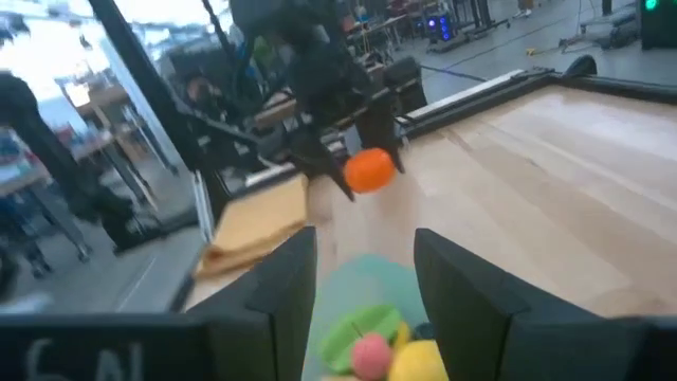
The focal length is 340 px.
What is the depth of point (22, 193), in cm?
322.1
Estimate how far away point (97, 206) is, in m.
0.713
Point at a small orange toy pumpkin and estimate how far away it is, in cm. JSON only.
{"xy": [370, 167], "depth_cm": 33.8}
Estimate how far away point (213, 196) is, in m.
0.713
